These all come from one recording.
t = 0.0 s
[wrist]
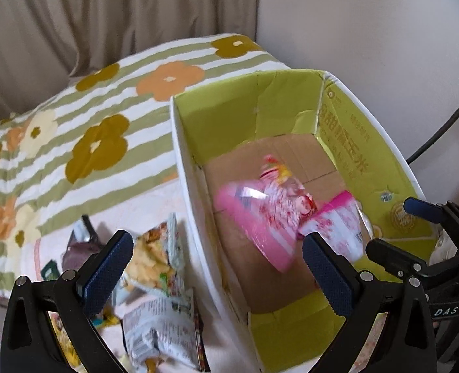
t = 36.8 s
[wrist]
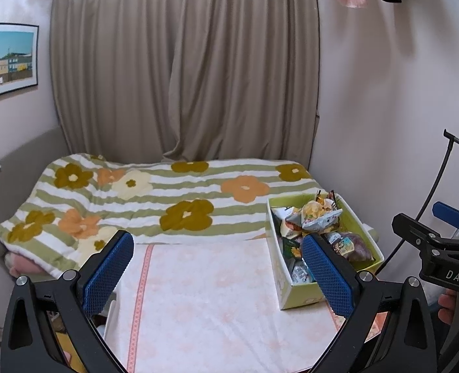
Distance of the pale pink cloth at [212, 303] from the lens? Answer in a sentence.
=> The depth of the pale pink cloth at [212, 303] is 41.6 cm.
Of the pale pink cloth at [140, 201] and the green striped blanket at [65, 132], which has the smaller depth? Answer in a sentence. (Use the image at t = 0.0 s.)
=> Measured from the camera, the closer of the pale pink cloth at [140, 201] and the green striped blanket at [65, 132] is the pale pink cloth.
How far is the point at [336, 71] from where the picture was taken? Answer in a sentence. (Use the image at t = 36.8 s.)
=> The z-distance from the camera to the point at [336, 71] is 108.1 cm.
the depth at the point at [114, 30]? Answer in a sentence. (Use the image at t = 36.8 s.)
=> The range from the camera to the point at [114, 30] is 96.7 cm.
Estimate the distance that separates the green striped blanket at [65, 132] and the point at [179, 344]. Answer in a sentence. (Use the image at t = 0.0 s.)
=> Between the green striped blanket at [65, 132] and the point at [179, 344], the distance is 87.0 cm.
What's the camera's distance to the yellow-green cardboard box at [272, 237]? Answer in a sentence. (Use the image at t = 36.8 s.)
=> The depth of the yellow-green cardboard box at [272, 237] is 48.7 cm.
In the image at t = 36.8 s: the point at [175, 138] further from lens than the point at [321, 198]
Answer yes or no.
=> yes
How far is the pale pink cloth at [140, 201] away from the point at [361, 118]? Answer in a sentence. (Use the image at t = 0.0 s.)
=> distance from the pale pink cloth at [140, 201] to the point at [361, 118] is roughly 35.6 cm
